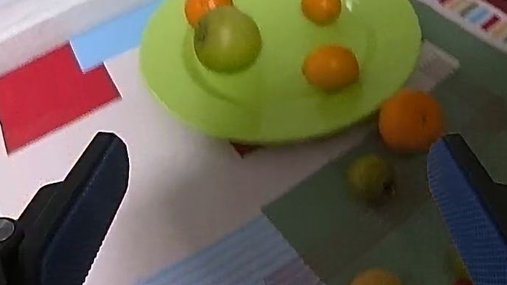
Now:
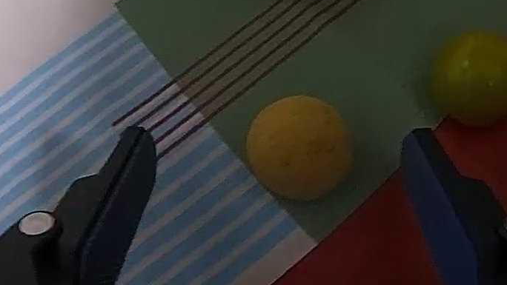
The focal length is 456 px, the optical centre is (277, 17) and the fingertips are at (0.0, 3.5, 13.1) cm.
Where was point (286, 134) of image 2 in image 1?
out of view
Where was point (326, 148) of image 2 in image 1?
out of view
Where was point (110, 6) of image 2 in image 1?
[256, 209]
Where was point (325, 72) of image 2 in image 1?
[392, 257]
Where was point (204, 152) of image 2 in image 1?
out of view
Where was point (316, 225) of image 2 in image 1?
out of view
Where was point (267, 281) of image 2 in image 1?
out of view
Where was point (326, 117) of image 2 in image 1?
[391, 280]
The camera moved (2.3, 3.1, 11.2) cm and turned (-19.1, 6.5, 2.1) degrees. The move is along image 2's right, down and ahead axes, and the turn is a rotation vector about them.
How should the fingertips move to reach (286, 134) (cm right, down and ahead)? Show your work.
Match in image 1: out of view, so can't triangulate
Estimated depth ≈ 11.5 cm
Right of the camera = (x - centre x) * depth / focal length = (286 - 277) * 11.5 / 456 = 0.2 cm
Down from the camera = (y - centre y) * depth / focal length = (134 - 17) * 11.5 / 456 = 3.0 cm
Offset = (right, down, depth) - fingertips = (0.2, 3.0, 11.5) - (0.0, 3.5, 13.1) = (0.2, -0.5, -1.6) cm
Would closing now pinch that exact spot? yes
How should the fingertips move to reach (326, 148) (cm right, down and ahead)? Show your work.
Match in image 1: out of view, so can't triangulate
Estimated depth ≈ 11.4 cm
Right of the camera = (x - centre x) * depth / focal length = (326 - 277) * 11.4 / 456 = 1.2 cm
Down from the camera = (y - centre y) * depth / focal length = (148 - 17) * 11.4 / 456 = 3.3 cm
Offset = (right, down, depth) - fingertips = (1.2, 3.3, 11.4) - (0.0, 3.5, 13.1) = (1.2, -0.2, -1.7) cm
Would closing now pinch that exact spot? yes
